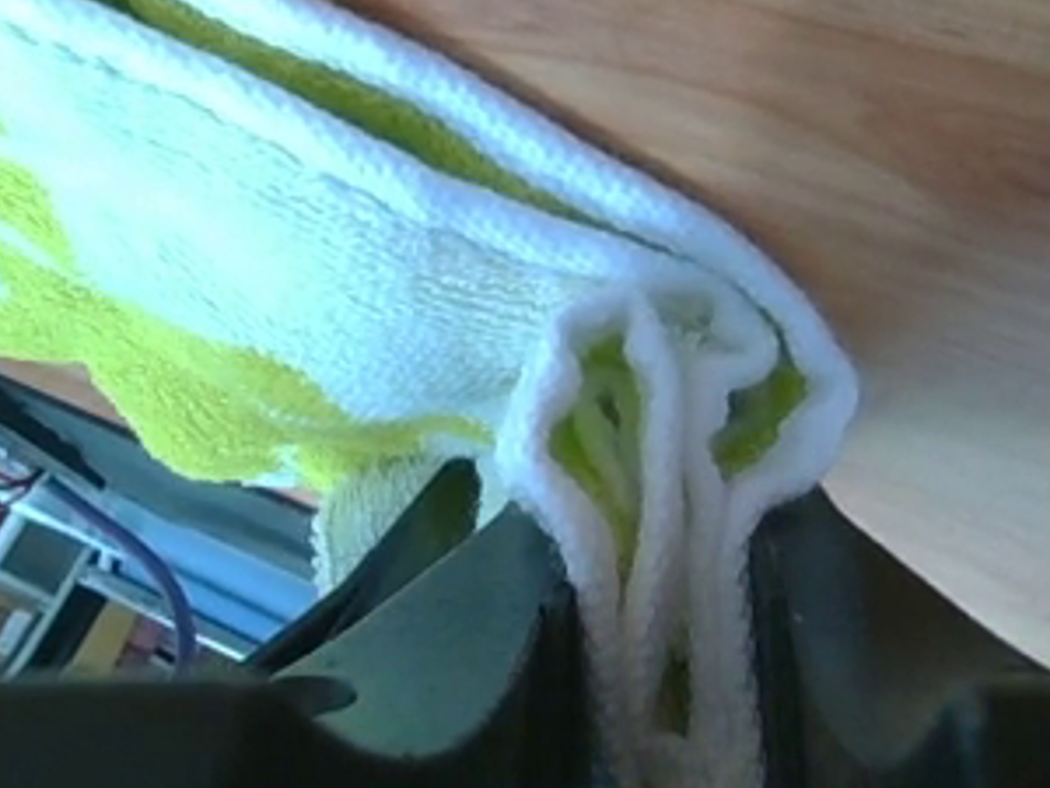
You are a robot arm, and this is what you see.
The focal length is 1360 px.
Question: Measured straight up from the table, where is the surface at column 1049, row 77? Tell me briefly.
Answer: The surface at column 1049, row 77 is 0.0 centimeters above the table.

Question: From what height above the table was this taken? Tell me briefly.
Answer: The lens's height over the table is 4.7 centimeters.

